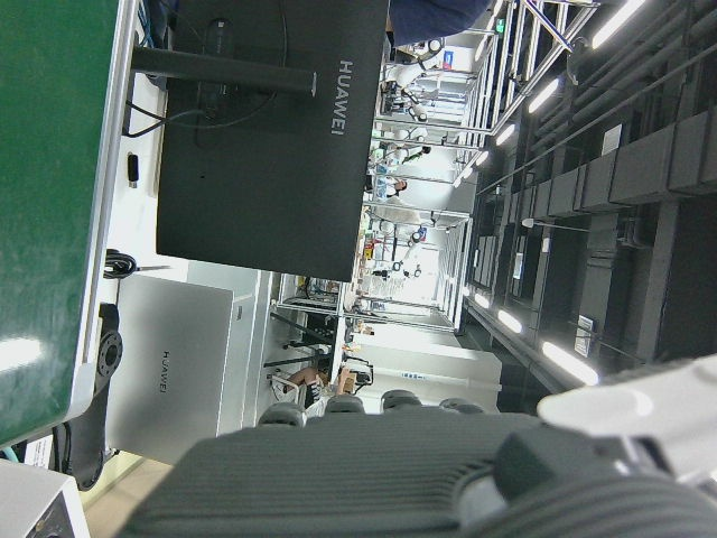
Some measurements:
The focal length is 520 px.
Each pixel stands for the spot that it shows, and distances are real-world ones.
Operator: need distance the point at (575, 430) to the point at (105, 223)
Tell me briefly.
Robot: I'd say 325 millimetres.
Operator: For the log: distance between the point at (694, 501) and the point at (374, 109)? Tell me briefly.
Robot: Around 714 millimetres, point to point.
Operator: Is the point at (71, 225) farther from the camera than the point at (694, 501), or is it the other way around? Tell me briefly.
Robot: The farther one is the point at (71, 225).
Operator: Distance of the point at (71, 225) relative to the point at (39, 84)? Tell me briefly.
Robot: Approximately 80 millimetres.
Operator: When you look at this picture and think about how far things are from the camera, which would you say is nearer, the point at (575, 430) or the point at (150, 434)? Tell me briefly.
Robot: I'd say the point at (575, 430).
